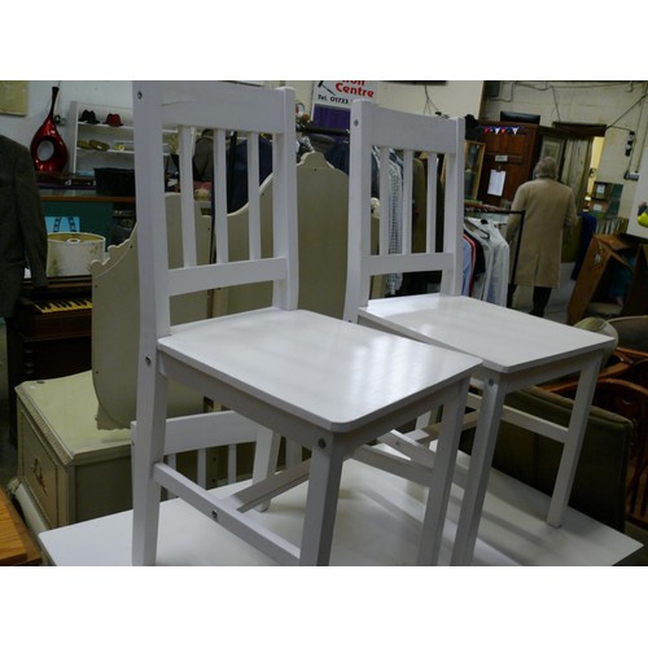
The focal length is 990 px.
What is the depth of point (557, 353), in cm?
193.4
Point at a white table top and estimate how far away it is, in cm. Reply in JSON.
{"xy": [360, 528], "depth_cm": 210.0}
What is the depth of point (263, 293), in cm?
238.1
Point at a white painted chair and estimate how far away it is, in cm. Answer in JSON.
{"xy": [261, 342], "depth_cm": 181.0}
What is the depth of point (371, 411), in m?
1.637
